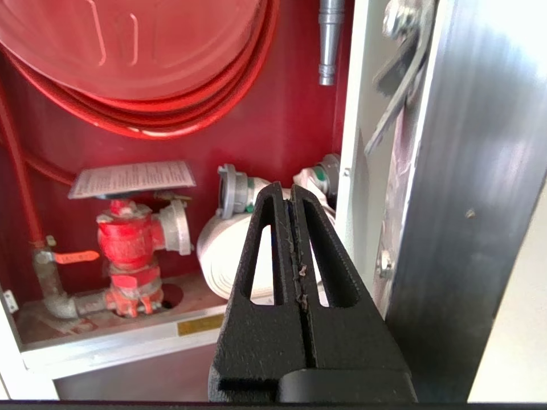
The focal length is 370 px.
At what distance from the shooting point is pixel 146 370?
28.62 inches

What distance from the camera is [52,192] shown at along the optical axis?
0.69 m

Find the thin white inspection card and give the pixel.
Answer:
(132,179)

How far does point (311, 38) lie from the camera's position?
2.418 ft

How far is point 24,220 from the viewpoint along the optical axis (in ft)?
2.23

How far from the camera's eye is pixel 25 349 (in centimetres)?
62.4

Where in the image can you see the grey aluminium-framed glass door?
[464, 187]

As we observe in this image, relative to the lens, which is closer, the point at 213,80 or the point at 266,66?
the point at 213,80

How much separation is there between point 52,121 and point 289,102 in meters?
0.46

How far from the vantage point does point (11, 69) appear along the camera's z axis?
23.03 inches

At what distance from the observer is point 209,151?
759mm

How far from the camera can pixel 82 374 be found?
0.68 metres

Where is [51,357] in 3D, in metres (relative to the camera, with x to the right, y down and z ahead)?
(-0.400, 0.274, 0.641)

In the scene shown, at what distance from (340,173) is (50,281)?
57.7 centimetres

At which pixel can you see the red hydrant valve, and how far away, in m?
(130,242), 0.648 m

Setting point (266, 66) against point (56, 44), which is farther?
point (266, 66)

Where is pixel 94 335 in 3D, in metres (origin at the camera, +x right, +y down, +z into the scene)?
(-0.329, 0.240, 0.660)

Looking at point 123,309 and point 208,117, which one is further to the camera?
point 123,309

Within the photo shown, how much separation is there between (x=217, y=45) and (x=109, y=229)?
364 millimetres

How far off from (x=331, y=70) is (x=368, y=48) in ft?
0.35
